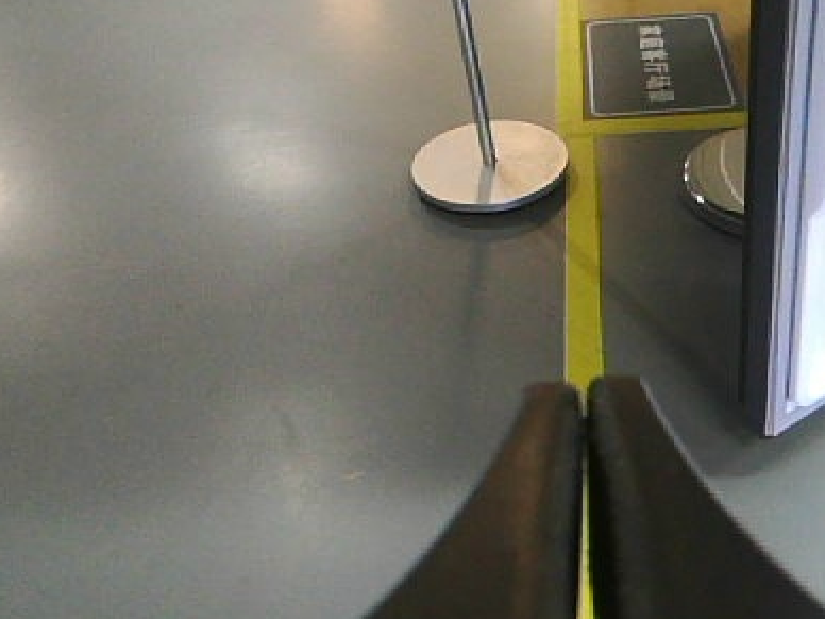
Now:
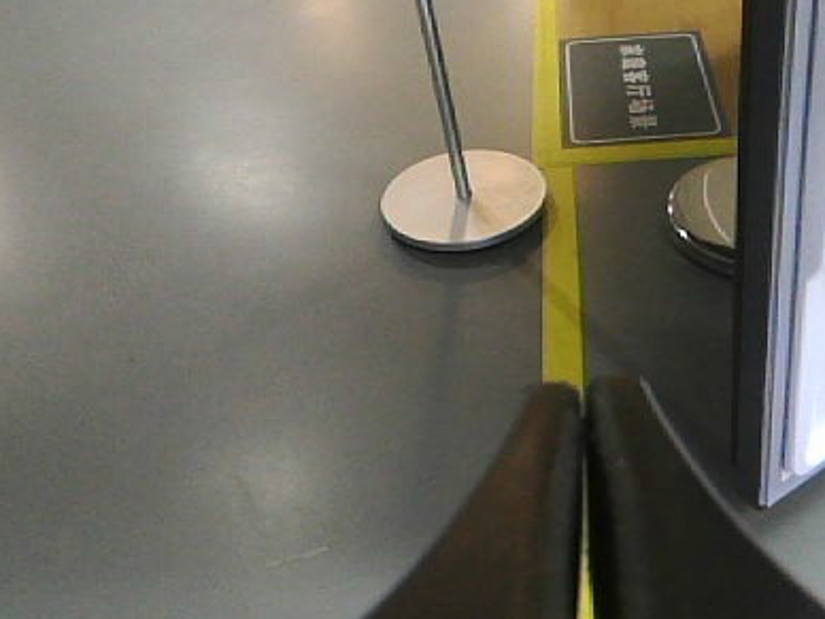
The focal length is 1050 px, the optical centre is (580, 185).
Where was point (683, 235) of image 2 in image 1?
[699, 200]
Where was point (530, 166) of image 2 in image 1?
[553, 136]
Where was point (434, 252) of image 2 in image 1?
[462, 213]
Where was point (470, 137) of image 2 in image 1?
[496, 108]
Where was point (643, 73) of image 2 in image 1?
[661, 51]
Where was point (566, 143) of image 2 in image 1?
[587, 115]
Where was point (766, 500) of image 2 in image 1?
[772, 431]
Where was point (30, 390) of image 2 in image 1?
[84, 335]
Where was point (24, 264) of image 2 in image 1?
[74, 223]
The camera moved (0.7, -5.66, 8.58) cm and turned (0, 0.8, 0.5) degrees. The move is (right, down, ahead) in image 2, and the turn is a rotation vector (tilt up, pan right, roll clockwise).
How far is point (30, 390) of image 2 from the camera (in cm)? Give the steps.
Match in image 1: (84, 335)
Lens distortion: small
Without the rotation = (84, 335) rotated by (0, -0.8, -0.5) degrees = (67, 340)
Disparity in y = 340 - 390 = -50 px
Pixels from centre = 340 - 185 = 155 px
Depth = (focal length × move down - pixels from centre × move ahead) / disparity = (1050 × (-5.66) - 155 × 8.58) / (-50) = (-5943 - 1329.9) / (-50) = -7272.9 / (-50) = 145.5 cm
